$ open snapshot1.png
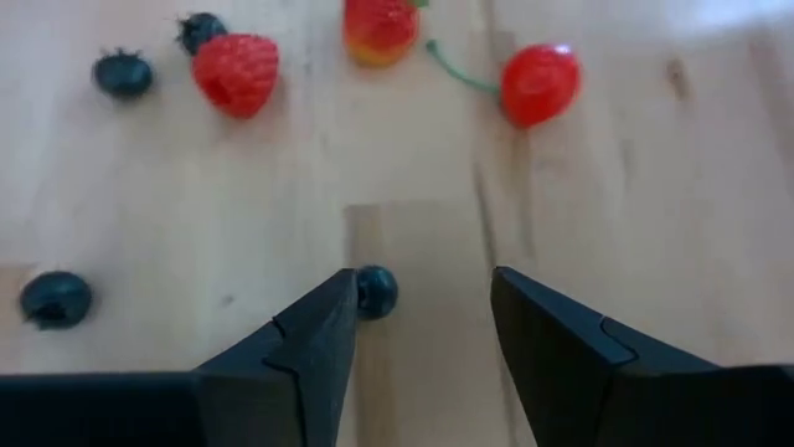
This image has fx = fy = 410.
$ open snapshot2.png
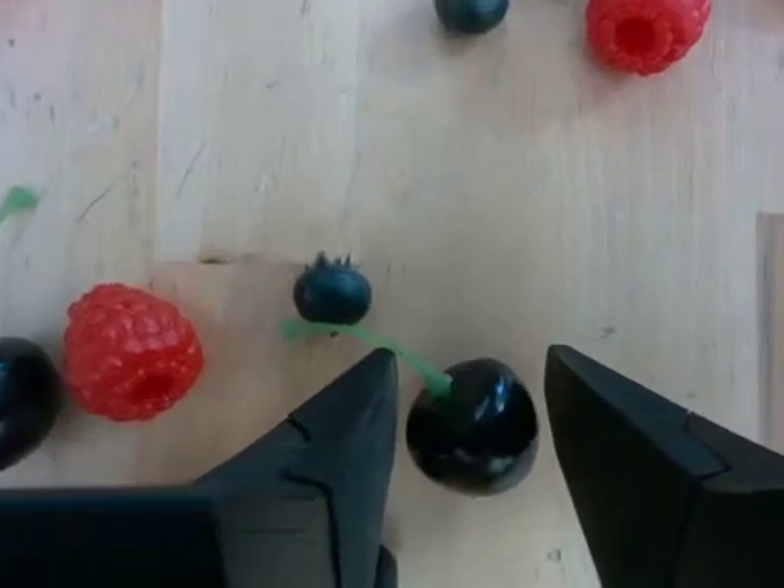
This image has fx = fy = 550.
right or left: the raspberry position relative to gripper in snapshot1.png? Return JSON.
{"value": "left"}
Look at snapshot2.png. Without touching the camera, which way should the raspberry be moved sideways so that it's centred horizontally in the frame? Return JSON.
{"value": "right"}
